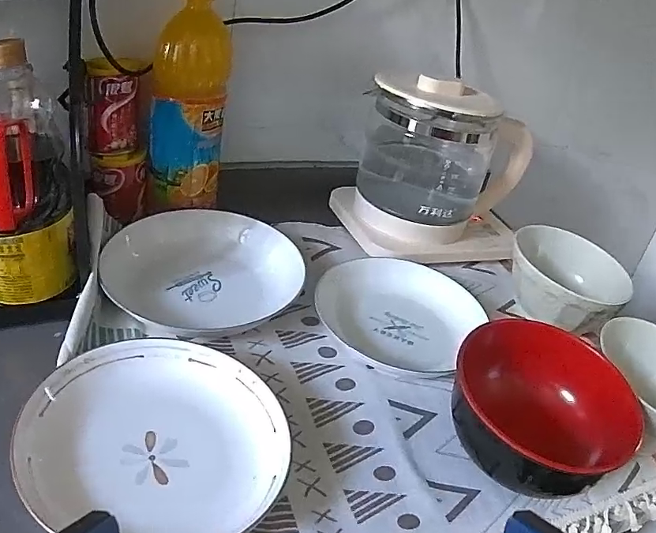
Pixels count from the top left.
The range from the camera to the spot at (313, 403) is forty-nine centimetres.
Measured from the camera, the spot at (589, 147) is ninety-eight centimetres away.
The distance between the camera and the spot at (596, 93) comes out to ninety-one centimetres.
Measured from the camera, the closer of the spot at (311, 482) and the spot at (168, 69) is the spot at (311, 482).
Measured from the camera, the spot at (530, 502) is forty-four centimetres away.
The image puts the spot at (498, 351) at a depth of fifty-one centimetres.
